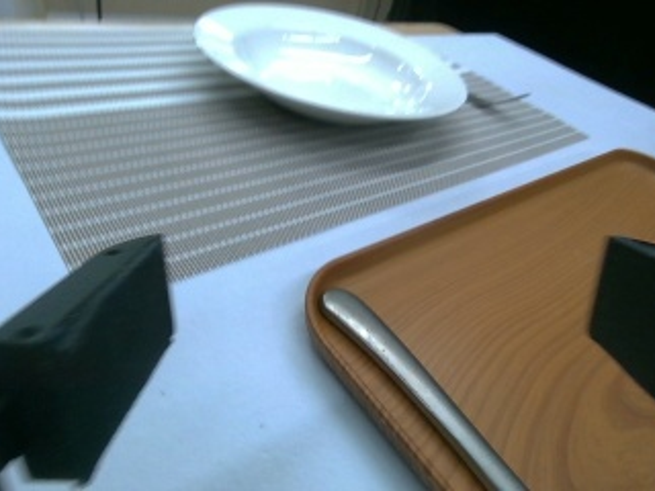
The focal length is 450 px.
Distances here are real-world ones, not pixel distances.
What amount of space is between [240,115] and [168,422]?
222 millimetres

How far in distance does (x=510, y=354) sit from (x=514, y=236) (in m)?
0.094

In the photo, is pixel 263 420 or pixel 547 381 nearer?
pixel 263 420

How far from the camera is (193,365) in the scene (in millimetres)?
164

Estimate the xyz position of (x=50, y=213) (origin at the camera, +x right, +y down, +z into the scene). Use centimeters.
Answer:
(-12.7, -1.5, 20.5)

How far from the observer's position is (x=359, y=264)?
0.210m

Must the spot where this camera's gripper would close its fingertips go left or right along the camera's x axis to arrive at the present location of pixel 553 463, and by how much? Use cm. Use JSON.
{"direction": "right", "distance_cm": 7.1}

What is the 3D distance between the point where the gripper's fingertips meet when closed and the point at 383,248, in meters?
0.107

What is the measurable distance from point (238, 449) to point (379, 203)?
6.49 inches

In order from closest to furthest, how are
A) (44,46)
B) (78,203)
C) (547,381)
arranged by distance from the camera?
1. (547,381)
2. (78,203)
3. (44,46)

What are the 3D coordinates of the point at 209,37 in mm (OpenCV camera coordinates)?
(-85, -151, 323)

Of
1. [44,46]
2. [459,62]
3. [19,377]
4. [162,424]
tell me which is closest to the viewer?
[19,377]

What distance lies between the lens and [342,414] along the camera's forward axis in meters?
0.161

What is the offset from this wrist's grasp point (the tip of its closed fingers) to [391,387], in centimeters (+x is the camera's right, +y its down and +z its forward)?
(1.3, 5.2, 5.6)

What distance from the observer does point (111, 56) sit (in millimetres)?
339

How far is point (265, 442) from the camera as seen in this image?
0.487ft

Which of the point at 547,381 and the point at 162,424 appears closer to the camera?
the point at 162,424

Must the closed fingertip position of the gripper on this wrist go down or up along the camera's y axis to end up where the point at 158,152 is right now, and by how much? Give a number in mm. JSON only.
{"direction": "up", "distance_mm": 56}

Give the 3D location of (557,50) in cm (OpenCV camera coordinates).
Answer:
(59.9, -50.8, 113.9)

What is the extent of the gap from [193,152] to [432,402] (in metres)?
0.194

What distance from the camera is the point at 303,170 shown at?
277 millimetres

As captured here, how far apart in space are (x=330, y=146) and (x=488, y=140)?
0.151 m

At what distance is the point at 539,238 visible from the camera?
0.267 metres

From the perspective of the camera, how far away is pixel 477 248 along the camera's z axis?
0.247 metres

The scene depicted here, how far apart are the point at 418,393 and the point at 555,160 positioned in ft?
0.958

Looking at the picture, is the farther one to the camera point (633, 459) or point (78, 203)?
point (78, 203)

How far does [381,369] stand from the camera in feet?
0.567
